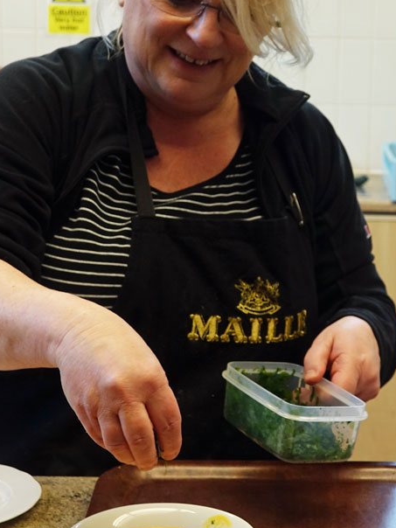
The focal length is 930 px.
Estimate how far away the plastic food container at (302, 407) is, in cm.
108.9
